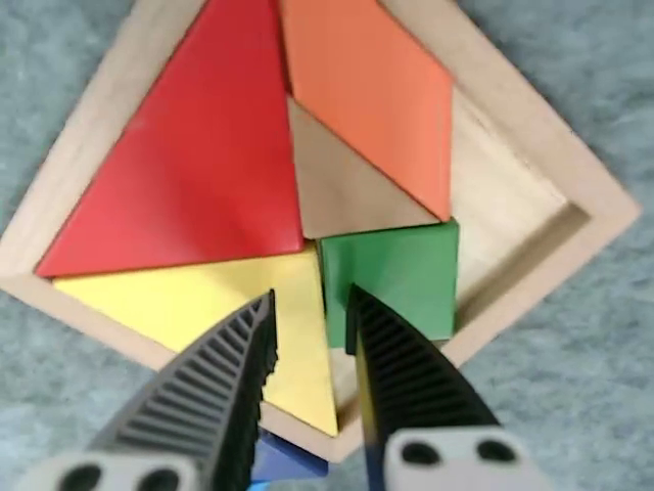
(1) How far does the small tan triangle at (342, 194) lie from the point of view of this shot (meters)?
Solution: 0.121 m.
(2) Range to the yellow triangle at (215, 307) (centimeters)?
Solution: 13.7 cm.
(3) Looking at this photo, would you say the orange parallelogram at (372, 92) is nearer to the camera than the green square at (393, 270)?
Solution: Yes.
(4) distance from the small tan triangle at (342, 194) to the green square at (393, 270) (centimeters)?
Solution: 2.7 cm.
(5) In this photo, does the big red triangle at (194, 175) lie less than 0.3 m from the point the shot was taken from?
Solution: Yes.
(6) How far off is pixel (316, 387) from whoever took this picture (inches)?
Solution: 6.1 in.
